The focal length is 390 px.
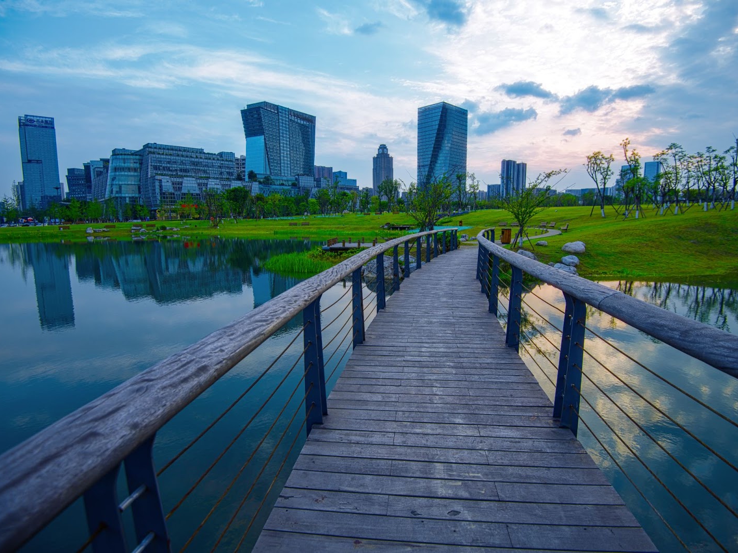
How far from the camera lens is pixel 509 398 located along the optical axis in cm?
324

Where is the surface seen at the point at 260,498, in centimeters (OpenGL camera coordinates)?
(-153, -311, -542)

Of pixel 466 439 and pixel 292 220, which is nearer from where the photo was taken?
pixel 466 439

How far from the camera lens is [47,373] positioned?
32.3ft

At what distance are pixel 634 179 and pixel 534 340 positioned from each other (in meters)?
35.2

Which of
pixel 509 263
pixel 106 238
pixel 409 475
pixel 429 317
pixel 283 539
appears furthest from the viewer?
pixel 106 238

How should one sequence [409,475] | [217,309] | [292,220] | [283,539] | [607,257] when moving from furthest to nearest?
[292,220] → [607,257] → [217,309] → [409,475] → [283,539]

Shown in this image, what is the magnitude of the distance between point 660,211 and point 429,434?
4936cm

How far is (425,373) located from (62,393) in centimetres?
911

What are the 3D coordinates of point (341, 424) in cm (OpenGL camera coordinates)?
(-20, -110, -286)

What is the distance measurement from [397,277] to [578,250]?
50.2ft

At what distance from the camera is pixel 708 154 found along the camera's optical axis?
3751 cm

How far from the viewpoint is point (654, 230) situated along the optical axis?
23.3 m

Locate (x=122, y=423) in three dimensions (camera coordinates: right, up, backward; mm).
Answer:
(-588, -350, -924)

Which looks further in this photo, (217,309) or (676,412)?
(217,309)

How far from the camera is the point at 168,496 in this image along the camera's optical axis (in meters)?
5.42

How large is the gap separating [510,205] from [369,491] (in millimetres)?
21029

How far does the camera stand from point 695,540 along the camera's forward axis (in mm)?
4434

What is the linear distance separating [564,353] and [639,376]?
6.97m

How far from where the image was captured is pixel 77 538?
4.95m

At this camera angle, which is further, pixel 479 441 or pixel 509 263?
pixel 509 263

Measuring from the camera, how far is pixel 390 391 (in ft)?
11.2

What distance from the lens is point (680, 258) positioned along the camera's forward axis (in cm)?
1967
